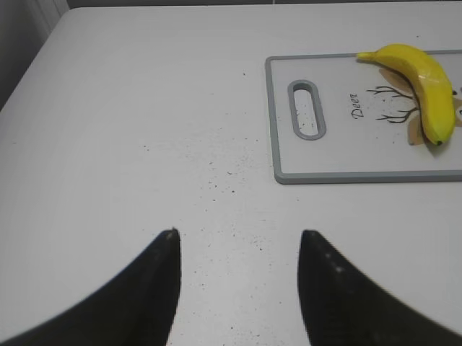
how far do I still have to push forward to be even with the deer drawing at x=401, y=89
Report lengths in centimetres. 38.3 cm.
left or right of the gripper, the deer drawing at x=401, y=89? Right.
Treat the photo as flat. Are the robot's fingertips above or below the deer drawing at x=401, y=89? Below.
